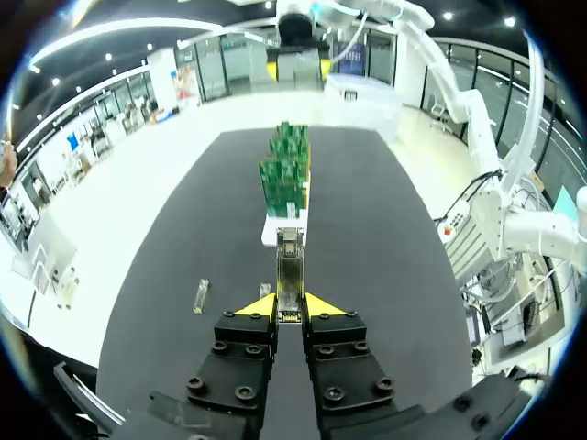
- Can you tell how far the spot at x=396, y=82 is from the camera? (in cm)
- 348.3 cm
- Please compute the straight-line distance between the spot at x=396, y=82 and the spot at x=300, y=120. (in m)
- 3.211 m
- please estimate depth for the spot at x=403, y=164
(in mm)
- 2085 mm
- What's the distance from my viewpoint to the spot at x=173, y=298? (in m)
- 0.271 m
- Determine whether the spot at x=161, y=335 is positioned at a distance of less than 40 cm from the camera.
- yes
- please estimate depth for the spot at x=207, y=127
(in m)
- 3.124 m
